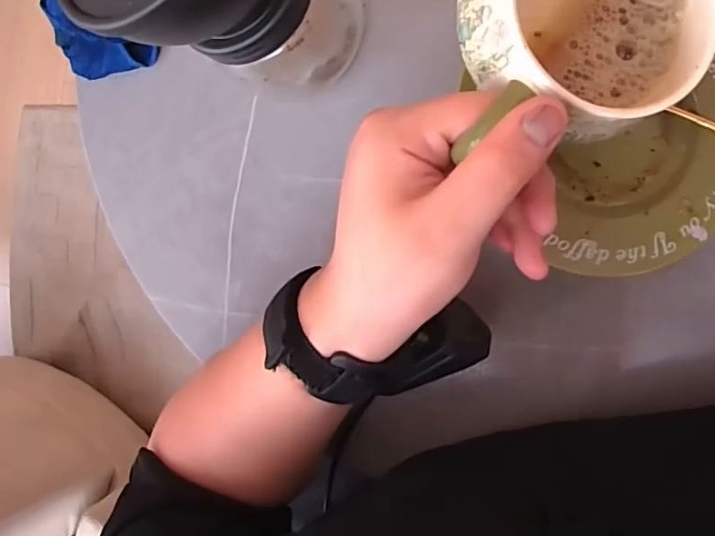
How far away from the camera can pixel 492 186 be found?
0.554 feet

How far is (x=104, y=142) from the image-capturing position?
38.8 centimetres

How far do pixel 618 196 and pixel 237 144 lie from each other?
234mm

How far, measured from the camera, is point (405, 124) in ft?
0.617

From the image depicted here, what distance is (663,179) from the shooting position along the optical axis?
0.879 ft

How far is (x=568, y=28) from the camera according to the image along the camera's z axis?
0.204 meters

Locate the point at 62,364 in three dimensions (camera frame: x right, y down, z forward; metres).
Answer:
(-0.751, 0.258, 1.254)

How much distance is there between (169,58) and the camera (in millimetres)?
361

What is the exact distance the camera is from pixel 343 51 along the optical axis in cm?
32.4

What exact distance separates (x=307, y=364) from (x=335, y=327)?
23mm

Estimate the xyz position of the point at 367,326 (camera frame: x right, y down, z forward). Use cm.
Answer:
(0.3, 2.2, 21.7)

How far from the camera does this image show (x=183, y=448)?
296 mm

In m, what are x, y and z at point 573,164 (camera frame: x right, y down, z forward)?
(0.116, -0.056, 0.284)

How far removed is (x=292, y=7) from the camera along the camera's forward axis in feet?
0.789
